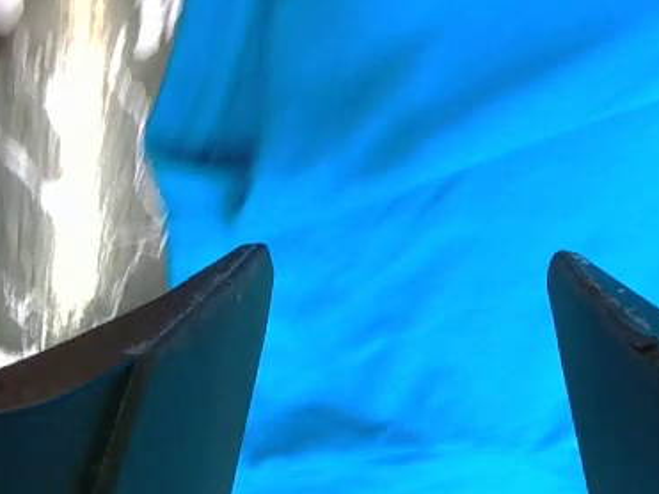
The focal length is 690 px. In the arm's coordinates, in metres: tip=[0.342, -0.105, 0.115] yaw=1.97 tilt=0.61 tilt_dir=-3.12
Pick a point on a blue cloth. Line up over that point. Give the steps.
Blue cloth: at (622, 2)
Going straight down, the gripper lands at: (339, 139)
Gap right in the image ≈ 0.104 m
Gap up in the image ≈ 0.047 m
Image right, in the arm's axes = (cos(yaw), sin(yaw)) = (cos(1.97), sin(1.97)) = (-0.389, 0.921)
Image up, in the arm's axes = (-sin(yaw), cos(yaw)) = (-0.921, -0.389)
Move = gap right × image right + gap up × image up = 0.104 × (-0.389, 0.921) + 0.047 × (-0.921, -0.389) = (-0.084, 0.078) m
Target = tip + move = (0.342, -0.105) + (-0.084, 0.078) = (0.258, -0.027) m
Distance to move = √((-0.084)² + 0.078²) = 0.115 m
Lined up before the move (within 0.02 m)? 0.115 ≥ 0.02, so no
